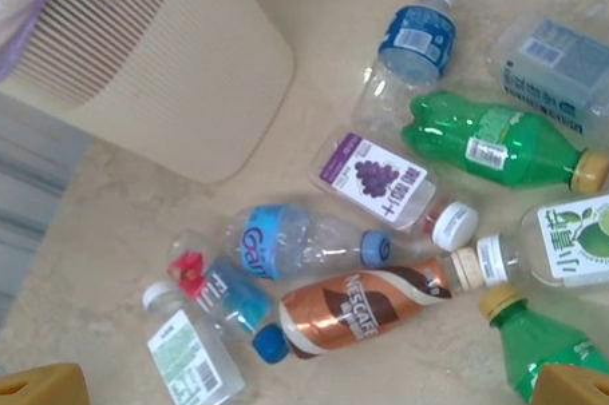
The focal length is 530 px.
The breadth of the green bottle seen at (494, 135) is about six centimetres.
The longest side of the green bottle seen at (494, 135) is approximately fourteen centimetres.
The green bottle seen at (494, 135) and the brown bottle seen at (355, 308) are seventeen centimetres apart.
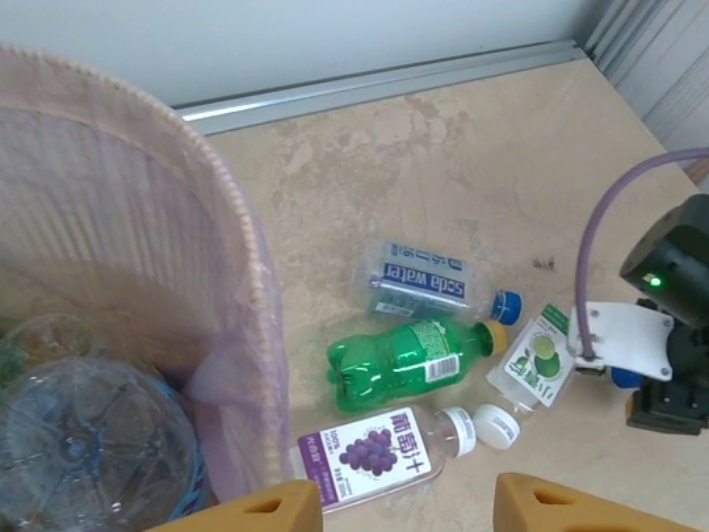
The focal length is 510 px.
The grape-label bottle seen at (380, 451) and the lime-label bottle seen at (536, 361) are seventeen centimetres apart.
